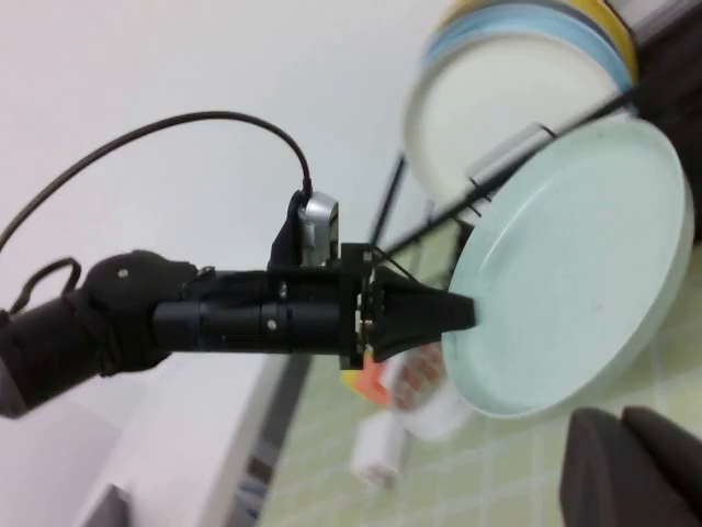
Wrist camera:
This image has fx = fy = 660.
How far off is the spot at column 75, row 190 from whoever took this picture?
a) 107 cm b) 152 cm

a) 107 cm

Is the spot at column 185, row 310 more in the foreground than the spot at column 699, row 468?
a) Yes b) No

b) No

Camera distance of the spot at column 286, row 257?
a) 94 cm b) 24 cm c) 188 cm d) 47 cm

d) 47 cm

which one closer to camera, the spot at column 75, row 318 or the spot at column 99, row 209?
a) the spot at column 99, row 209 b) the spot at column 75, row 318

b) the spot at column 75, row 318

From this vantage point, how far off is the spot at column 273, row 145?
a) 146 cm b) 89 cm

b) 89 cm

